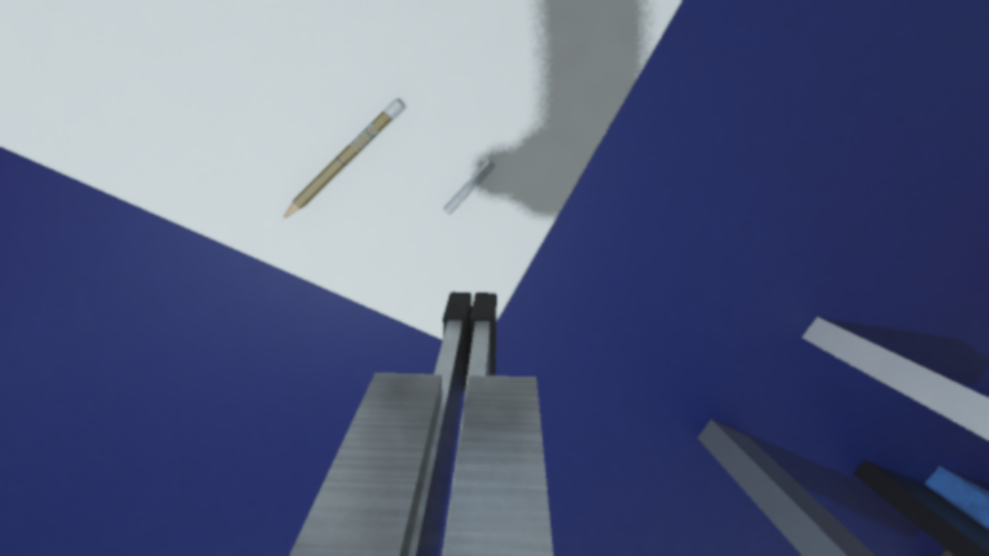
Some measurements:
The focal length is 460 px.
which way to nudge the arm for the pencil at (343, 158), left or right Left.
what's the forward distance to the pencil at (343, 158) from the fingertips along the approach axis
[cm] 21 cm.
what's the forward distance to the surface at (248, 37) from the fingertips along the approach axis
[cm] 22 cm.
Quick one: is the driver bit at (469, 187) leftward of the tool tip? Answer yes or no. Yes.
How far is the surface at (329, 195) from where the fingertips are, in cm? 25 cm.
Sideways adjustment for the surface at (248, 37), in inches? Left by 7 in.
